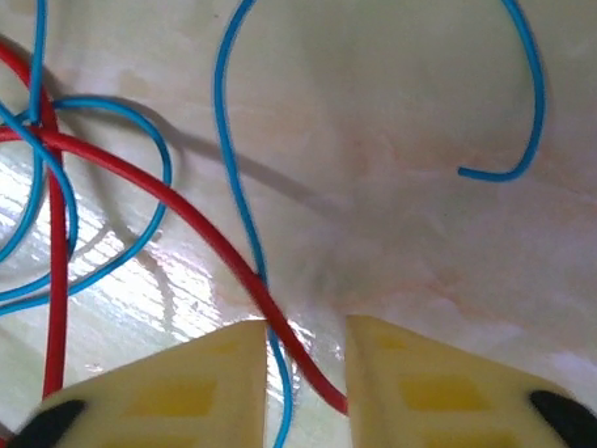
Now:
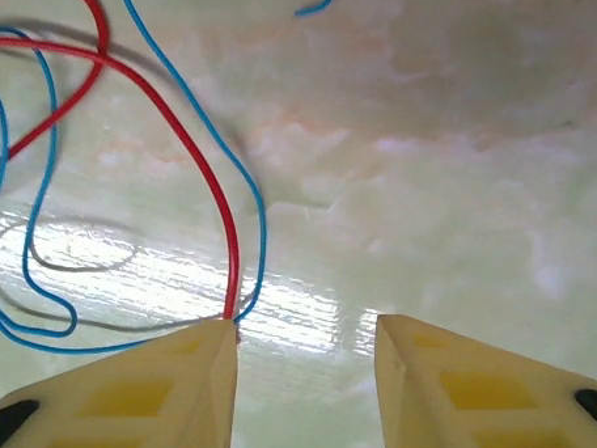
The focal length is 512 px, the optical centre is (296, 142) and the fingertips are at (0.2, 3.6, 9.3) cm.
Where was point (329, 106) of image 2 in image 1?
[502, 287]
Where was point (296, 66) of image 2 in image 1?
[473, 218]
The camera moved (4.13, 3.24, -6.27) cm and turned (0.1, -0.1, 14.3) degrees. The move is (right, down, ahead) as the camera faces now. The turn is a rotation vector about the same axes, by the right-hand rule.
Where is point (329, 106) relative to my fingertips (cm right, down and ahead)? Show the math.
In image 1: (502, 287)
Lens distortion: small
Corrected for the turn = (502, 287) rotated by (-0.1, 0.1, -14.3) degrees = (533, 233)
Parallax in x = 533 - 329 = 204 px
Pixels from centre = 533 - 296 = 237 px
Depth = (focal length * move right - pixels from centre * move ahead) / parallax = (512 * 4.13 - 237 * (-6.27)) / 204 = (2114.56 - (-1485.99)) / 204 = 3600.55 / 204 = 17.6 cm
Right of the camera = (x - centre x) * depth / focal length = (329 - 296) * 17.6 / 512 = 1.1 cm
Down from the camera = (y - centre y) * depth / focal length = (106 - 142) * 17.6 / 512 = -1.2 cm
From the fingertips = (right, down, depth) - fingertips = (1.1, -1.2, 17.6) - (0.2, 3.6, 9.3) = (0.9, -4.8, 8.3) cm
Between the fingers? no
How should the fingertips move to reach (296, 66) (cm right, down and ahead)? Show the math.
In image 1: (473, 218)
Lens distortion: small
Corrected for the turn = (473, 218) rotated by (-0.1, 0.1, -14.3) degrees = (487, 173)
Parallax in x = 487 - 296 = 191 px
Pixels from centre = 487 - 296 = 191 px
Depth = (focal length * move right - pixels from centre * move ahead) / parallax = (512 * 4.13 - 191 * (-6.27)) / 191 = (2114.56 - (-1197.57)) / 191 = 3312.13 / 191 = 17.3 cm
Right of the camera = (x - centre x) * depth / focal length = (296 - 296) * 17.3 / 512 = 0.0 cm
Down from the camera = (y - centre y) * depth / focal length = (66 - 142) * 17.3 / 512 = -2.6 cm
From the fingertips = (right, down, depth) - fingertips = (0.0, -2.6, 17.3) - (0.2, 3.6, 9.3) = (-0.2, -6.2, 8.0) cm
Between the fingers? no
